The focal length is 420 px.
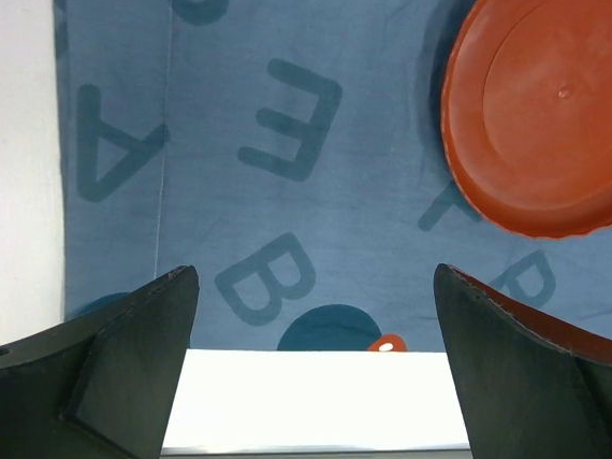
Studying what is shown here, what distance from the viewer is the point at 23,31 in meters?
0.197

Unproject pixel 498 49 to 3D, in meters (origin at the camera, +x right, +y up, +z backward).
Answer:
(0.107, 0.100, -0.228)

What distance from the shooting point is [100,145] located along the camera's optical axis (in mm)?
218

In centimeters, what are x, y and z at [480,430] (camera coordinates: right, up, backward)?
(4.5, -5.2, -10.7)

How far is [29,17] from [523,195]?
287mm

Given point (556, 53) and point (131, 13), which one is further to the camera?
point (556, 53)

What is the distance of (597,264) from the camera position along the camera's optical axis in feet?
0.958

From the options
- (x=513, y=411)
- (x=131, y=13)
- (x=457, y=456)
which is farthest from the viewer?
(x=457, y=456)

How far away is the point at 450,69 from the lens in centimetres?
22.1

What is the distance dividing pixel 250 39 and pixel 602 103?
0.699 feet

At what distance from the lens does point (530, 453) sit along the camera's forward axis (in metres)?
0.082

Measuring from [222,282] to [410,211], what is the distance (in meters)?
0.122

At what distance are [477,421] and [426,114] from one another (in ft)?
0.570

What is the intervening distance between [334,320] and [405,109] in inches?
5.47

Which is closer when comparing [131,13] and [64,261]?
[131,13]

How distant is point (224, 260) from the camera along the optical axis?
0.250 meters

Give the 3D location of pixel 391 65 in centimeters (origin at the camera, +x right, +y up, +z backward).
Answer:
(4.6, 8.9, -22.4)

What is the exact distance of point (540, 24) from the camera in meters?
0.226

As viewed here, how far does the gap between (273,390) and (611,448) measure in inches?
9.81

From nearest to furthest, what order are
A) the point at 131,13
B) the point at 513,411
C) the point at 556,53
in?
the point at 513,411 → the point at 131,13 → the point at 556,53

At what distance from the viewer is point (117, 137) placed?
0.218 m

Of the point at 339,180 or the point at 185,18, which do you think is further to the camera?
the point at 339,180

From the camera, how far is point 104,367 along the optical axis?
0.086 meters
